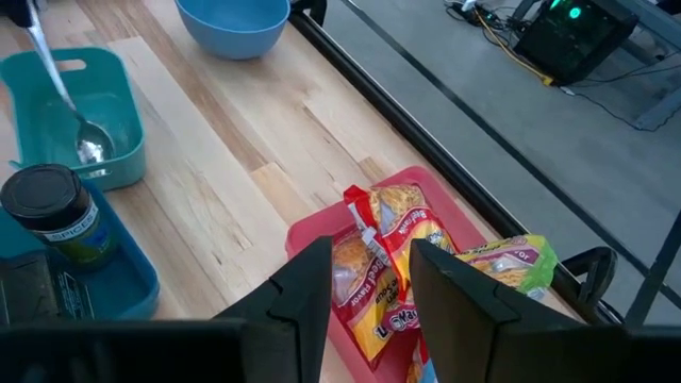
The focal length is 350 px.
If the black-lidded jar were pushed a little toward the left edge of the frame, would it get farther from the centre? Yes
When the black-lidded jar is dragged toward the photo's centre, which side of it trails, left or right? Left
